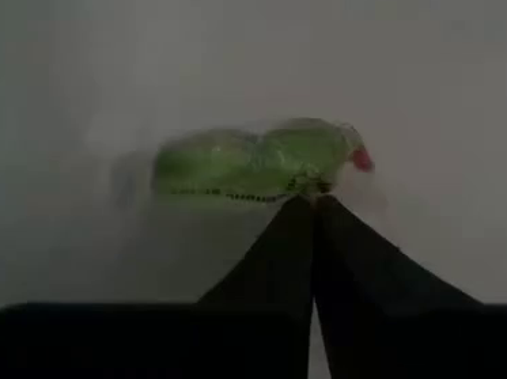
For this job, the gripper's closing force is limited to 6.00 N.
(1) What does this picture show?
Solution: In a dim scene, a black gripper reaches toward a green packaged item with a bit of red at one end, on a plain pale surface.
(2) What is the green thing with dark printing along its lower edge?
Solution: A small plastic-wrapped item, probably candy
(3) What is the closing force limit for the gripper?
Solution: 6.00 N
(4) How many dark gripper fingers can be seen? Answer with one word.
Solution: Two
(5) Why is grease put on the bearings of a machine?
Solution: It reduces friction and wear between the moving parts.
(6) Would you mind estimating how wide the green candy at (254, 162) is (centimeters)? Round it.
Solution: 2
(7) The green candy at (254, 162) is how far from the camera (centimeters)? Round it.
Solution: 12
